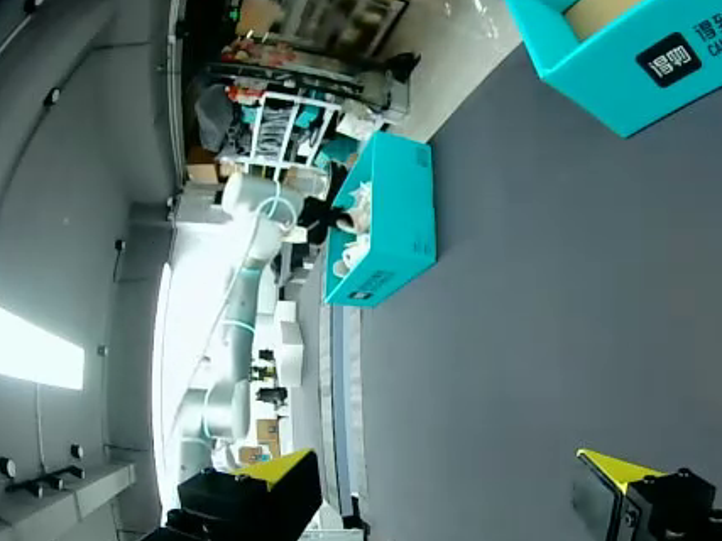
Measured from the camera, the farther of the spot at pixel 320,220 and the spot at pixel 169,355 is the spot at pixel 169,355.
A string stretched from the spot at pixel 169,355 to the spot at pixel 377,296 would measure 461.8 cm.
The additional distance from the camera to the spot at pixel 325,401, beyond the spot at pixel 511,431, is 108.4 cm.
The distance separating the spot at pixel 509,523 and the spot at pixel 587,53 is roughly 57.8 cm.
The camera is separated from the spot at pixel 587,53 by 21.8 cm.
The range from the camera to the spot at pixel 377,296 is 89.2 cm.
The distance from the camera to the spot at pixel 509,523 is 37.5 cm.
